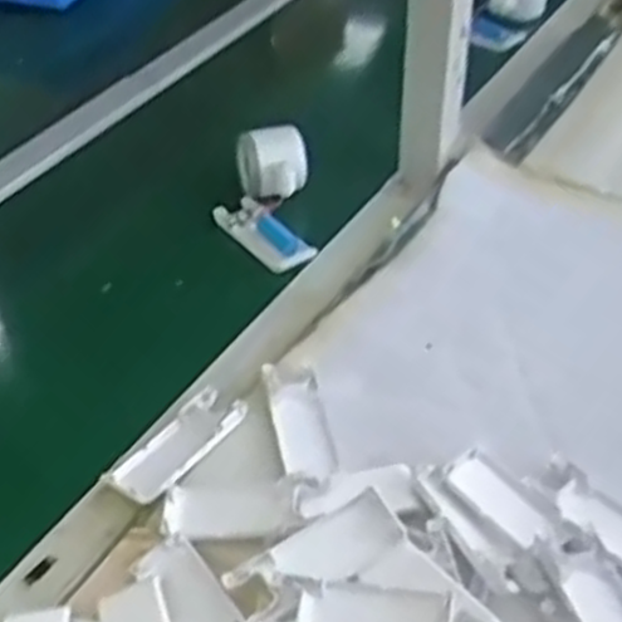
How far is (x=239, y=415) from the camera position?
2.136ft

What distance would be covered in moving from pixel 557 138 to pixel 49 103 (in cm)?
67.7

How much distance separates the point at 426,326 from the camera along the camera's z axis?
741mm

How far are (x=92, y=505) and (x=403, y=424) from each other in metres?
0.226

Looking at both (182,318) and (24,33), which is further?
(24,33)

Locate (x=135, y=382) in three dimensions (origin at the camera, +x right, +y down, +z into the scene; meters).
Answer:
(-0.144, 0.060, 0.773)

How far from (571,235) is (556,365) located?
0.148m

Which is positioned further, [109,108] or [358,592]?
[109,108]

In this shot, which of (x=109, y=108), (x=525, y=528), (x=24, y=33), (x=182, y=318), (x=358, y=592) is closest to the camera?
(x=358, y=592)

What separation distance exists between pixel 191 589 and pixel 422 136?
1.629 ft

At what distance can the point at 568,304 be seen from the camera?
0.762 metres

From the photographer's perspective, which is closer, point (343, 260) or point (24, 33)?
point (343, 260)

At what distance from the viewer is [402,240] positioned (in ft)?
2.691

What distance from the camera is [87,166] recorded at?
0.900 metres

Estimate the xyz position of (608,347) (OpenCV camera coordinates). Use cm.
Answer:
(22.0, 2.9, 72.0)

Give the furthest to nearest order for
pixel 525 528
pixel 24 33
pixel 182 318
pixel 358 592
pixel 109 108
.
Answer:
1. pixel 24 33
2. pixel 109 108
3. pixel 182 318
4. pixel 525 528
5. pixel 358 592

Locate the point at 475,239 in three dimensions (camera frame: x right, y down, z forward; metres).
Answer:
(0.138, -0.058, 0.821)

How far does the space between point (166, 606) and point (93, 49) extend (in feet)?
3.126

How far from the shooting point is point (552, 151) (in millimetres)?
944

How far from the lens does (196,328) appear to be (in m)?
0.789

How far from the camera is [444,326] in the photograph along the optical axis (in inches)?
29.37

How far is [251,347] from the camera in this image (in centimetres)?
72.1

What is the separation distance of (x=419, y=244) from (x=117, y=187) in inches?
11.32
